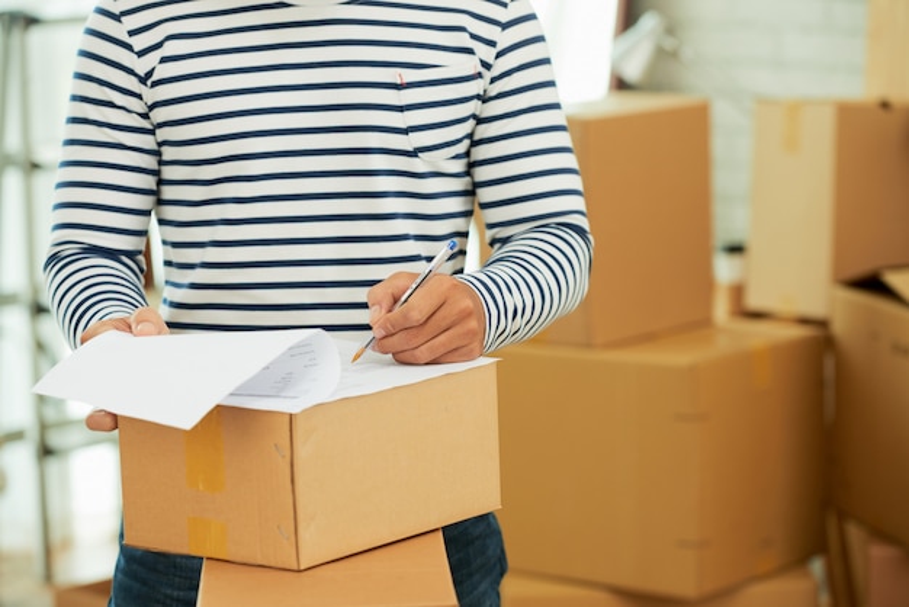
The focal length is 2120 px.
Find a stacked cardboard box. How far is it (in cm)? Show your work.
Position in the image: (320, 493)
Edge pixels: (125, 516), (497, 469)
Apparent span = sqrt((497 - 125)^2 + (516 - 469)^2) = 375 px
Physical span ≈ 35.4 cm
Depth = focal length * physical span / apparent span = 2120 * 35.4 / 375 = 200.1 cm
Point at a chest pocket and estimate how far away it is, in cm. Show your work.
Position in the image: (440, 108)
Edge pixels: (433, 159), (446, 66)
Apparent span = sqrt((446 - 433)^2 + (159 - 66)^2) = 94 px
Physical span ≈ 10.5 cm
Depth = focal length * physical span / apparent span = 2120 * 10.5 / 94 = 236.8 cm
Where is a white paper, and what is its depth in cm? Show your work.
Position in the image: (225, 373)
Edge pixels: (38, 382), (487, 360)
Apparent span = sqrt((487 - 38)^2 + (382 - 360)^2) = 450 px
Physical span ≈ 41.9 cm
Depth = focal length * physical span / apparent span = 2120 * 41.9 / 450 = 197.4 cm
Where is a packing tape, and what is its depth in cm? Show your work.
Position in the image: (205, 455)
Edge pixels: (205, 493), (215, 407)
Apparent span = sqrt((215 - 205)^2 + (493 - 407)^2) = 87 px
Physical span ≈ 8.2 cm
Depth = focal length * physical span / apparent span = 2120 * 8.2 / 87 = 199.8 cm
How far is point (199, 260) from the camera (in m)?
2.388
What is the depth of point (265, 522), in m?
1.966
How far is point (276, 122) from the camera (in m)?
2.338
